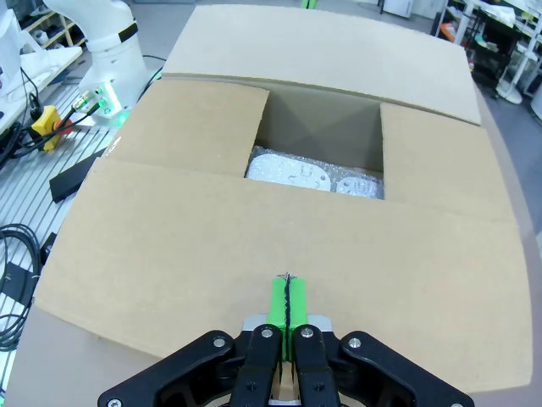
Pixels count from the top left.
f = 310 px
Could you estimate how far the spot at (78,54) is from the camera?
29.0 inches.

Depth-wise, how much farther is the spot at (520,89) than the spot at (242,182)?
78.9 inches.

How far is the spot at (8,256) away from the spot at (118,277)?
19.0 inches.

What is the depth value of the spot at (8,256)?
16.6 inches.

Quick one: depth of the spot at (22,205)?
19.3 inches.

Which is the more faraway one, the spot at (118,277) or the spot at (41,89)?
The spot at (41,89).

Please give distance of the spot at (520,89) from the spot at (242,182).
136.4 inches.

